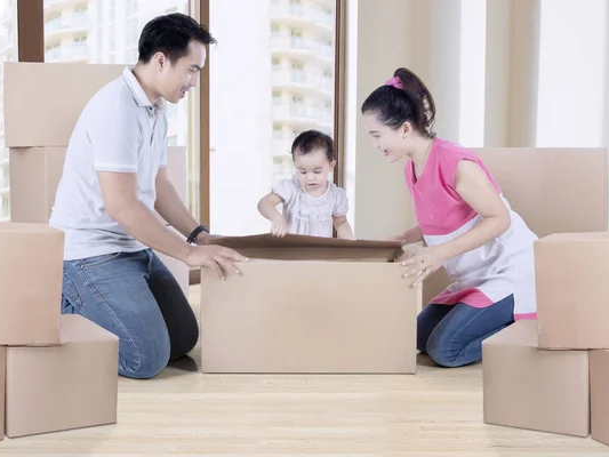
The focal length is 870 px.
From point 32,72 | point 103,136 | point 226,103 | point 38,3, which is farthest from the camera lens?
point 226,103

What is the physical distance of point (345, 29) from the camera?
4.12 metres

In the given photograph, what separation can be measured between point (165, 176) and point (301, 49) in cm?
188

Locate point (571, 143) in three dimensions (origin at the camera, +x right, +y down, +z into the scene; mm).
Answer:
(1013, -323, 3319)

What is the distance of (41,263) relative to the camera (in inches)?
62.8

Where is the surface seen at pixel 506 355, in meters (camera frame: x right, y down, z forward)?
(0.40, 0.25, 1.73)

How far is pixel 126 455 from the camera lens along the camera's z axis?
61.5 inches

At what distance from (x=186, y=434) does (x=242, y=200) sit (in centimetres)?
233

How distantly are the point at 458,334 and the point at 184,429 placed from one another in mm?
817

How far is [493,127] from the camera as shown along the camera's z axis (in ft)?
12.0

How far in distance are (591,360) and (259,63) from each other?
2614 mm

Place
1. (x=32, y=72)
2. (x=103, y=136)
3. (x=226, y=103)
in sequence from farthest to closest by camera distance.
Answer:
(x=226, y=103) → (x=32, y=72) → (x=103, y=136)

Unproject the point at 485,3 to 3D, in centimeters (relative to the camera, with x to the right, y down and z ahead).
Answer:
(75, -93, 362)

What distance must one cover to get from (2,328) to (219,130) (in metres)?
2.30

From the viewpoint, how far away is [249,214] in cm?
401

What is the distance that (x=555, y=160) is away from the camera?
248cm

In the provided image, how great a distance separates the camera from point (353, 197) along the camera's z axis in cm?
399

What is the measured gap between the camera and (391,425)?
69.3 inches

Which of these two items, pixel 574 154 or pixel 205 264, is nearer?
pixel 205 264

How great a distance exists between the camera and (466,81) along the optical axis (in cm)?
379

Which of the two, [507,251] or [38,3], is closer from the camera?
[507,251]

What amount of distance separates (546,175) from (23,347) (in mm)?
1539

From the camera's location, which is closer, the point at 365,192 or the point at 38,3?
the point at 38,3
